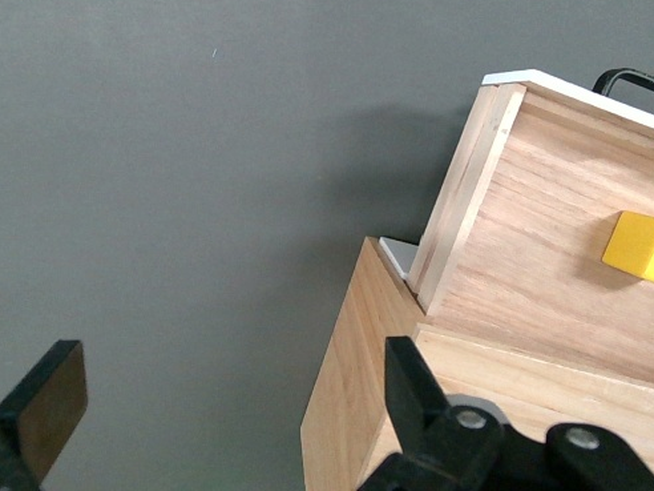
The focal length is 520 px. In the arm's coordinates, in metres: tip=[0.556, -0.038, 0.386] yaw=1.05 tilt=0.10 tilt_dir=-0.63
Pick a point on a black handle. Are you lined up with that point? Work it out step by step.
Black handle: at (648, 81)
Going straight down, the gripper lands at: (264, 166)
Offset right in the picture ≈ 0.307 m
Offset up in the picture ≈ 0.086 m
Picture right, in the arm's axes = (cos(yaw), sin(yaw)) = (cos(1.05), sin(1.05)) = (0.498, 0.867)
Picture up, in the arm's axes = (-sin(yaw), cos(yaw)) = (-0.867, 0.498)
Move = offset right * picture right + offset up * picture up = 0.307 * (0.498, 0.867) + 0.086 * (-0.867, 0.498) = (0.078, 0.309) m
New position = tip + move = (0.556, -0.038) + (0.078, 0.309) = (0.634, 0.271) m
Length of the move = sqrt(0.078^2 + 0.309^2) = 0.319 m
Lined up (within 0.02 m)? 0.319 >= 0.02, so no
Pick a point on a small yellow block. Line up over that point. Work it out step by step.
Small yellow block: at (652, 248)
Going straight down, the gripper lands at: (264, 166)
Offset right in the picture ≈ 0.307 m
Offset up in the picture ≈ -0.042 m
Picture right, in the arm's axes = (cos(yaw), sin(yaw)) = (cos(1.05), sin(1.05)) = (0.498, 0.867)
Picture up, in the arm's axes = (-sin(yaw), cos(yaw)) = (-0.867, 0.498)
Move = offset right * picture right + offset up * picture up = 0.307 * (0.498, 0.867) + (-0.042) * (-0.867, 0.498) = (0.189, 0.245) m
New position = tip + move = (0.556, -0.038) + (0.189, 0.245) = (0.745, 0.207) m
Length of the move = sqrt(0.189^2 + 0.245^2) = 0.309 m
Lined up already (within 0.02 m)? 0.309 >= 0.02, so no
